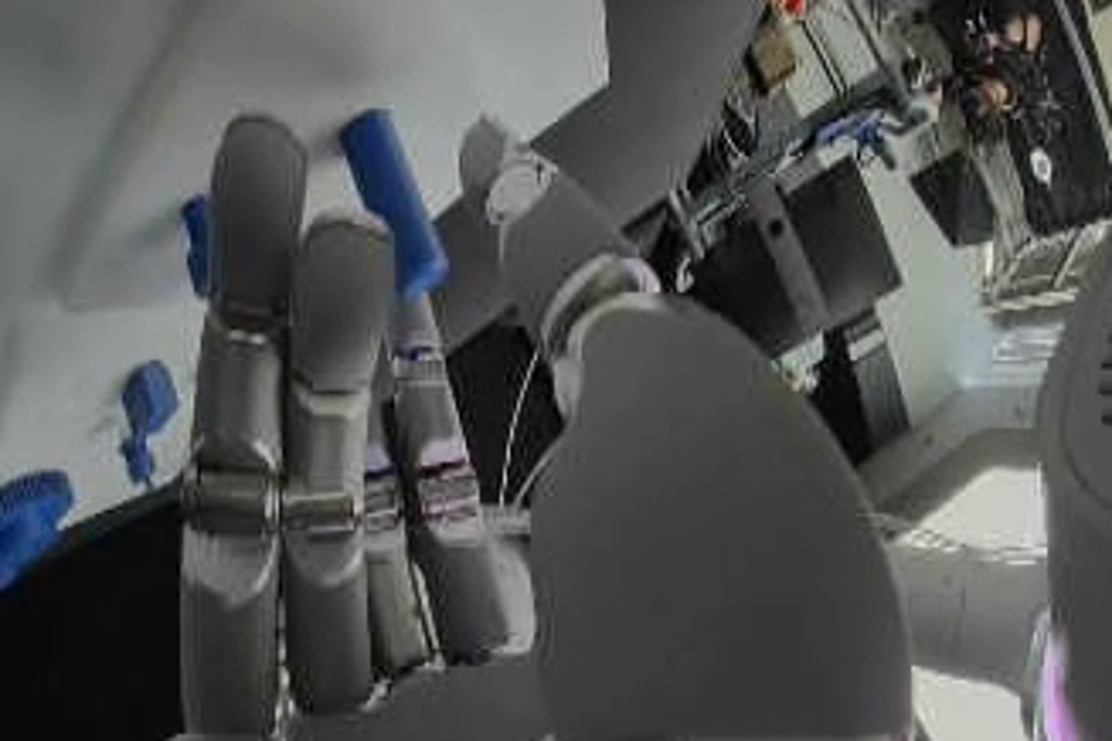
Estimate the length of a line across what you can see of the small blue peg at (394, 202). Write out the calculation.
Physical span ≈ 4.7 cm
Edge pixels: (358, 113), (430, 290)
Span in pixels = √((430 − 358)² + (290 − 113)²) = 191 px
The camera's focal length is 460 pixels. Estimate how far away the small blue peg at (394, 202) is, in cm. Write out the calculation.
Distance = focal length × physical span / span in pixels = 460 × 4.7 / 191 = 11.3 cm
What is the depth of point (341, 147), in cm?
12.6
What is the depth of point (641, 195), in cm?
50.4
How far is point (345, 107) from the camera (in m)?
0.112
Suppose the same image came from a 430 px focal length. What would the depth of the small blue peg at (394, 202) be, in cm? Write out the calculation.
Distance = focal length × physical span / span in pixels = 430 × 4.7 / 191 = 10.6 cm
